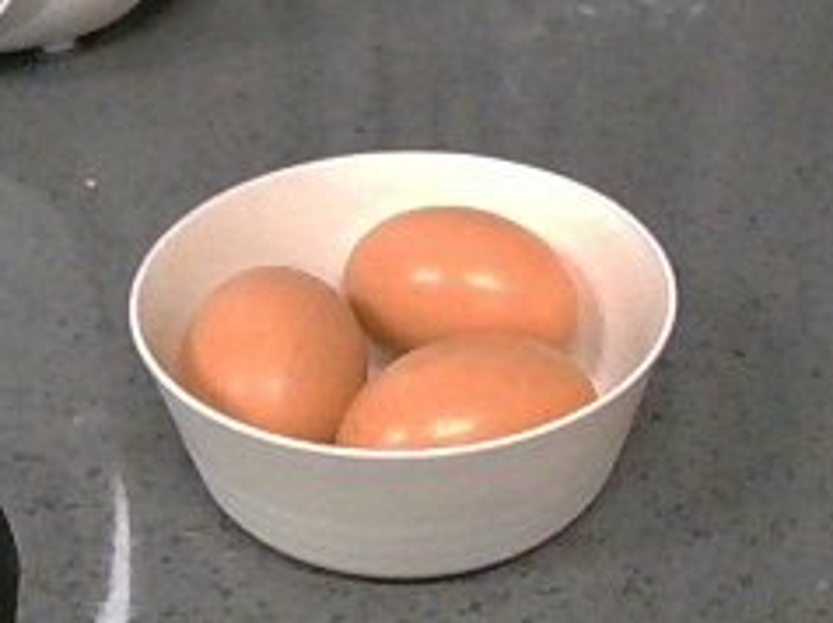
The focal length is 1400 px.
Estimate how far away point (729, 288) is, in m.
0.39
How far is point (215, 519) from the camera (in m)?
0.31
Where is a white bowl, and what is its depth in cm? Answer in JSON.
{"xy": [481, 505], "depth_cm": 27.5}
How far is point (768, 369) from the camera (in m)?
0.36
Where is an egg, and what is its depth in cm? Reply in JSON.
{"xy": [474, 386], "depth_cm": 27.9}
